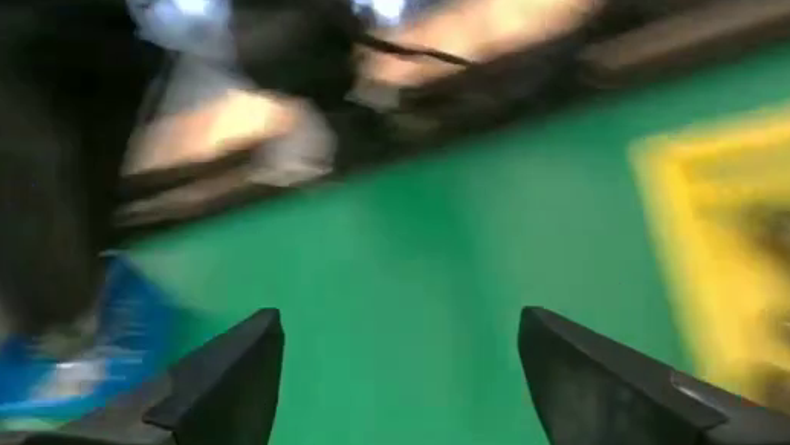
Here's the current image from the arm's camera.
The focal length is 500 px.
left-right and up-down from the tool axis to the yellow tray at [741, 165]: 15.1 centimeters to the right; 1.7 centimeters up
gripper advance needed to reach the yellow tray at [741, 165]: 10.7 centimeters
